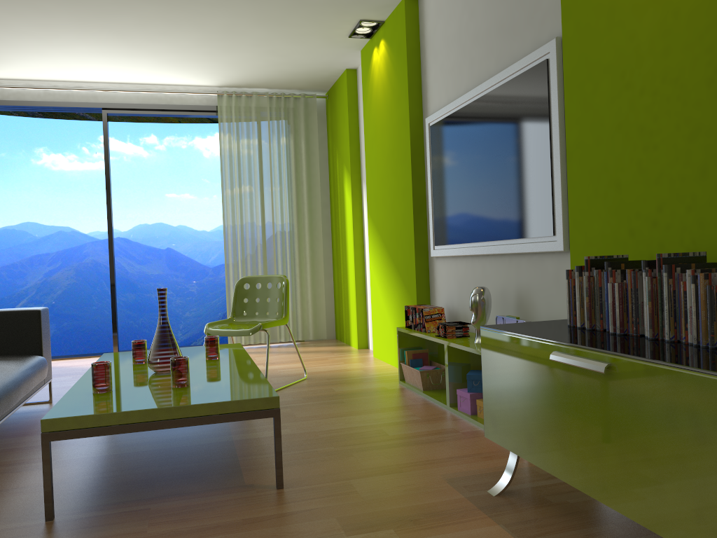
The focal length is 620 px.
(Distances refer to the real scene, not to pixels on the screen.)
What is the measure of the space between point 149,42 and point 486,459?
414cm

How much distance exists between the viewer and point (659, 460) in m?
1.41

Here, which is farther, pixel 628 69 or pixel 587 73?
pixel 587 73

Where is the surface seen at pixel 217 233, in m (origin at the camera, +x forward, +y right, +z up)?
(12.38, -2.81, 0.70)

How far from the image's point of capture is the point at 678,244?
2.00 meters

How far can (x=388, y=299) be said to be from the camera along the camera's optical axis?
4906 millimetres

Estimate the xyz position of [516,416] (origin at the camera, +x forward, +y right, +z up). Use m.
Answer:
(2.03, 0.52, -0.48)

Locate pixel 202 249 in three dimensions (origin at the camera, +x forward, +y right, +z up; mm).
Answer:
(12327, -3107, 396)

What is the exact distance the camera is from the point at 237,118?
6310 mm

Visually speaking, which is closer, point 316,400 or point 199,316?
point 316,400

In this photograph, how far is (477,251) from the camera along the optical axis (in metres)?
3.53

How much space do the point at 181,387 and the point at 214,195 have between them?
10.2 meters

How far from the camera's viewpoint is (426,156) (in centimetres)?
429

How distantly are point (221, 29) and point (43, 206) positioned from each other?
322 inches

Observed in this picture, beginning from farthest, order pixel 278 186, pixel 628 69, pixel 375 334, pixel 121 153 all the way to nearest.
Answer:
pixel 121 153 > pixel 278 186 > pixel 375 334 > pixel 628 69

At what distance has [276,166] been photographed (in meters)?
6.40

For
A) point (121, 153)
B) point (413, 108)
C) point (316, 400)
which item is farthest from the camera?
point (121, 153)

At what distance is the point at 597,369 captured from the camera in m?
1.58

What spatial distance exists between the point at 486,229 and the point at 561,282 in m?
0.69

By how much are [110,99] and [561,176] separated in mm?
4898

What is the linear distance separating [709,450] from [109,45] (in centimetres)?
507

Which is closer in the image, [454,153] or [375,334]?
[454,153]

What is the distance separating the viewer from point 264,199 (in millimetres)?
6376
